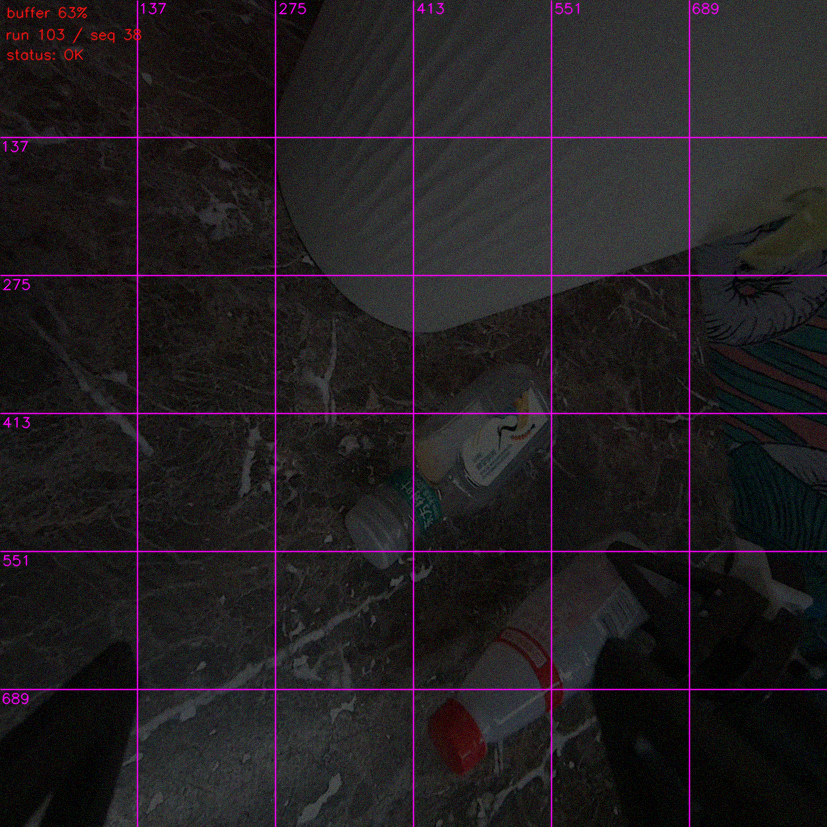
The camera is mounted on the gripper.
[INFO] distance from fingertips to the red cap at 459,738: 204 millimeters
